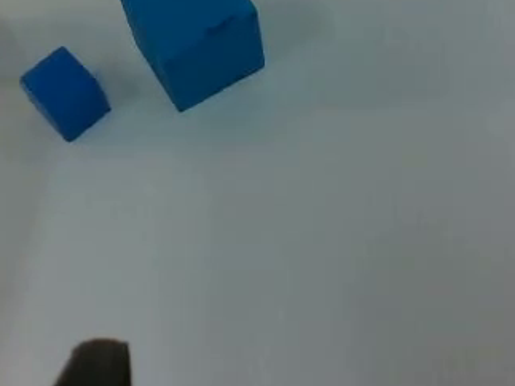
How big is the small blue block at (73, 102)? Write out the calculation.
Physical span ~ 4.0 cm
Opposite edges: (39, 61), (92, 125)
Apparent span = sqrt((92 - 39)**2 + (125 - 61)**2) = 83 px
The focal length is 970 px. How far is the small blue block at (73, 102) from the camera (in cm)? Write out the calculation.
Distance from the camera = focal length * physical span / apparent span = 970 * 4.0 / 83 = 46.7 cm
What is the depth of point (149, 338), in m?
0.42
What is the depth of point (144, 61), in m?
0.49
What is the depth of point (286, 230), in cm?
43.9
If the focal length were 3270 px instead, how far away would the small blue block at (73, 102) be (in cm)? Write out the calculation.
Distance from the camera = focal length * physical span / apparent span = 3270 * 4.0 / 83 = 157.6 cm
